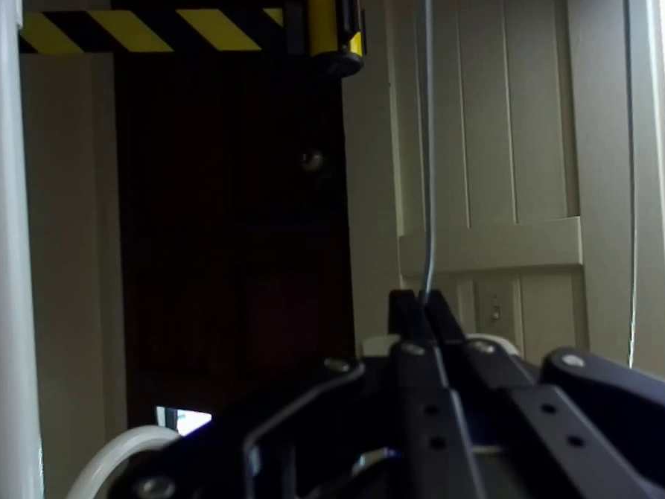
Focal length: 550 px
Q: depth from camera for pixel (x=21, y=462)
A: 0.9 feet
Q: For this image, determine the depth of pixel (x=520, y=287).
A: 3.2 feet
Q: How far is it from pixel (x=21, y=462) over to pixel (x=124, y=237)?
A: 5.1 feet
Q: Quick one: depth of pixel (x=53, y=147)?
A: 5.6 feet
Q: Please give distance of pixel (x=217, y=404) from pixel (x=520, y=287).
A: 2.8 feet
